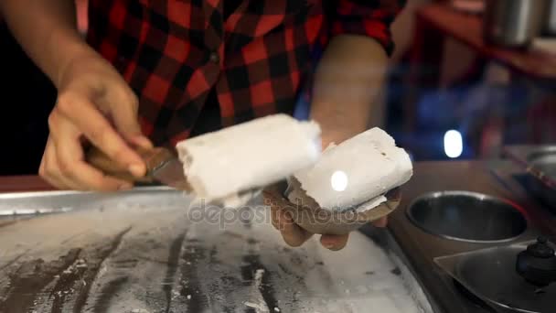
Could you estimate how far the round metal container at column 467, row 217 is from the camera? Report lengths in mm. Leave out the unit.
770

Is it more than 1000 millimetres from the camera to the metal spatula?
No.

I want to know how far the metal spatula at column 157, row 171 is from the round metal container at column 467, row 217. Report lengths in mm. Leave out the unit.
291

What distance is the white ice cream roll at column 248, row 155 from the camera at? Report lengths in mm. Leave out the unit.
586

is point column 357, row 37 further away than 2000 millimetres from cam
No.

I want to know how far point column 371, row 49 is from the camera. Report lengths in mm. Leave out the unit.
898

Range to point column 5, row 202? Report lengths in mm. Leave out the unit.
778

